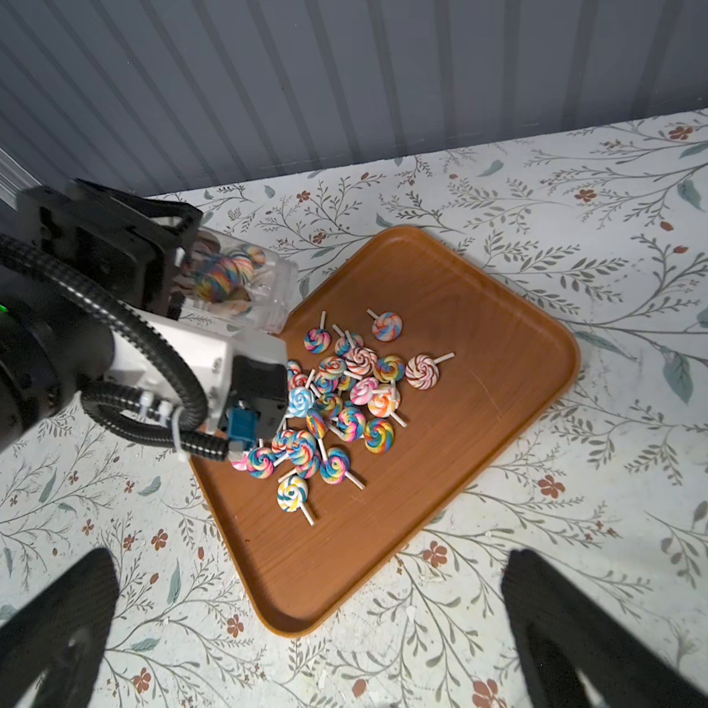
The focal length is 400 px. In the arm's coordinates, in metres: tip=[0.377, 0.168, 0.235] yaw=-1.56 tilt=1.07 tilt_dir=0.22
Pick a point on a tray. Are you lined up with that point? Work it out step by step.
Tray: pixel (472, 295)
Where the gripper would land if lowered straight down: (430, 604)
Gap right in the picture ~ 0.069 m
Gap up in the picture ~ 0.217 m
Picture right, in the arm's axes = (cos(yaw), sin(yaw)) = (cos(-1.56), sin(-1.56)) = (0.011, -1.000)
Picture up, in the arm's axes = (-sin(yaw), cos(yaw)) = (1.000, 0.011)
Move = gap right * picture right + gap up * picture up = 0.069 * (0.011, -1.000) + 0.217 * (1.000, 0.011) = (0.218, -0.067) m
New position = tip + move = (0.377, 0.168) + (0.218, -0.067) = (0.595, 0.101) m
Distance to move = sqrt(0.218**2 + (-0.067)**2) = 0.228 m
Lined up (within 0.02 m)? 0.228 >= 0.02, so no
